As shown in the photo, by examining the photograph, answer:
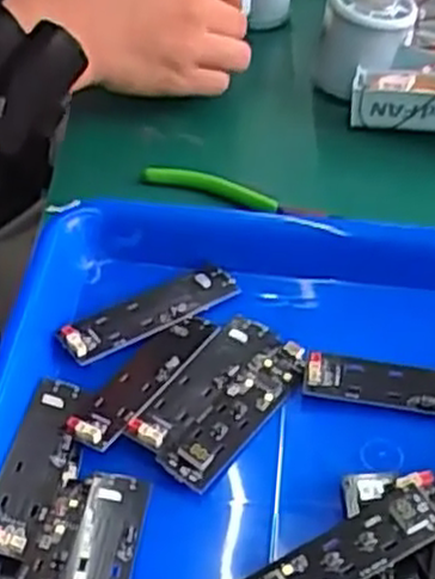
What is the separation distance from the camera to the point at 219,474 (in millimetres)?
336

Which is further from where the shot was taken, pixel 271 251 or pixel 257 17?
pixel 257 17

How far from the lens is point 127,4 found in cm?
53.9

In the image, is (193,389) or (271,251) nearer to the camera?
(193,389)

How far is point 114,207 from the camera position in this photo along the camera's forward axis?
0.428 meters

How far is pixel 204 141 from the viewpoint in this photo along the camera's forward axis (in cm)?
55.9

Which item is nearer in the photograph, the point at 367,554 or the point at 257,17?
the point at 367,554

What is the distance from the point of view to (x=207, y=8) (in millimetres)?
543

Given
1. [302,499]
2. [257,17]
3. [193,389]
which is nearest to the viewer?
[302,499]

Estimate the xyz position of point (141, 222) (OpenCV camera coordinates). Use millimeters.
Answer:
(-38, -32, 427)

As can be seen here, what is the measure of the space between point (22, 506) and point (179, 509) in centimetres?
6.2

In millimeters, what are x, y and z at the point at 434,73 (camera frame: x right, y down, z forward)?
(136, -133, 552)

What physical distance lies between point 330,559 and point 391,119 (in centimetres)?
34.6

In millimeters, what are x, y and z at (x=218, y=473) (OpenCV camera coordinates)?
(0, 75, 336)

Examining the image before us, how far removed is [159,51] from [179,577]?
0.339m

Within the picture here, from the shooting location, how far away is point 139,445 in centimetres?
34.2

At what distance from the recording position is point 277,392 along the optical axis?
1.226 feet

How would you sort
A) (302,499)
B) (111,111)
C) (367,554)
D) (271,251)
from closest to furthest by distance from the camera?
(367,554)
(302,499)
(271,251)
(111,111)

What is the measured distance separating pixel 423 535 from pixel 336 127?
0.350 m

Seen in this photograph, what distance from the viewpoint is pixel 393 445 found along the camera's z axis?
35.7cm

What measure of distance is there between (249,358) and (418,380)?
77 mm

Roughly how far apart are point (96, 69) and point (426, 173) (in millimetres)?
227

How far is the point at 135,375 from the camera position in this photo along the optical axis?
1.220ft
